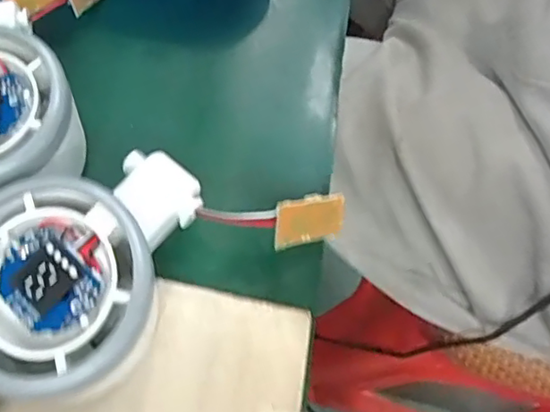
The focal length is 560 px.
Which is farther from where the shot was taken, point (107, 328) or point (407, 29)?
point (407, 29)

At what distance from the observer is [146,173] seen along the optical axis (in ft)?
0.608

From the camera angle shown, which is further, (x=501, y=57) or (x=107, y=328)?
(x=501, y=57)

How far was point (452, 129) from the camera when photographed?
0.418 m

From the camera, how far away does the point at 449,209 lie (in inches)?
16.77

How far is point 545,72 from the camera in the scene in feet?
1.311

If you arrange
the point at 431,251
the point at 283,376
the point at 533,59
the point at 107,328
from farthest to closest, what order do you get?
1. the point at 431,251
2. the point at 533,59
3. the point at 283,376
4. the point at 107,328

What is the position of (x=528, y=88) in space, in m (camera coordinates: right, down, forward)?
(0.164, -0.082, 0.402)

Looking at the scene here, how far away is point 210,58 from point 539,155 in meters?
0.232

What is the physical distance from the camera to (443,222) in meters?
0.429

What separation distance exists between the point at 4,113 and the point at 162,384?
104mm

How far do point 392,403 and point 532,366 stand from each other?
0.327 m

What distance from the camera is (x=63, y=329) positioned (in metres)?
0.150

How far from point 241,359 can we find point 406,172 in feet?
0.826

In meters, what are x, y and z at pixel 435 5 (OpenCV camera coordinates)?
(0.132, -0.170, 0.483)

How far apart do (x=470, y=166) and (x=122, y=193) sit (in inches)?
11.76

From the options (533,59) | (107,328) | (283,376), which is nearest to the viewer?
(107,328)

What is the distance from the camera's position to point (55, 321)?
5.91 inches

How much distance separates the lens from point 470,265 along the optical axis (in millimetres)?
432

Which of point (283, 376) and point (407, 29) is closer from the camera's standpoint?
point (283, 376)

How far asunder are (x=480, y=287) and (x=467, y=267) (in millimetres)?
15

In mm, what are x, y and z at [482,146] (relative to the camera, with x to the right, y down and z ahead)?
(138, -45, 419)

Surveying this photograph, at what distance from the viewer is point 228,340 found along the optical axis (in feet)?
0.664
